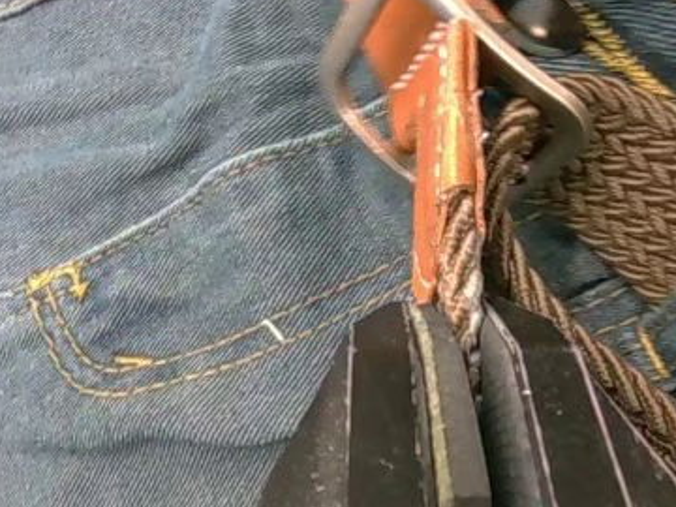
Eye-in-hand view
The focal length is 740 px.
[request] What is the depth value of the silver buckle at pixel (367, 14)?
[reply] 4.6 in
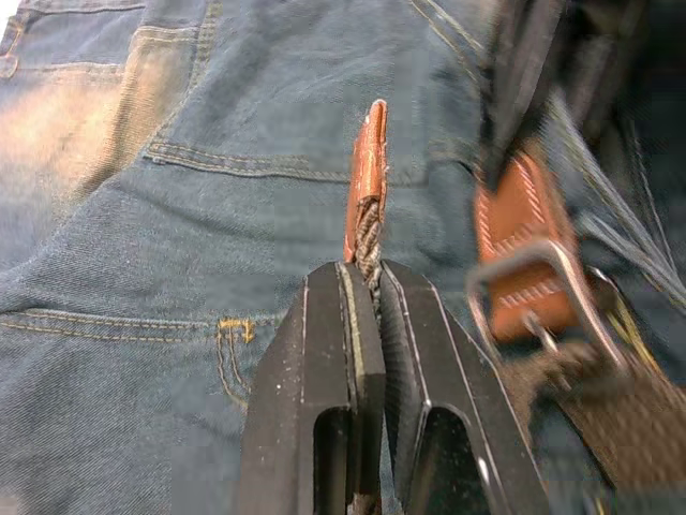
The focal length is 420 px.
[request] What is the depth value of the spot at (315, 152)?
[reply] 8.3 in
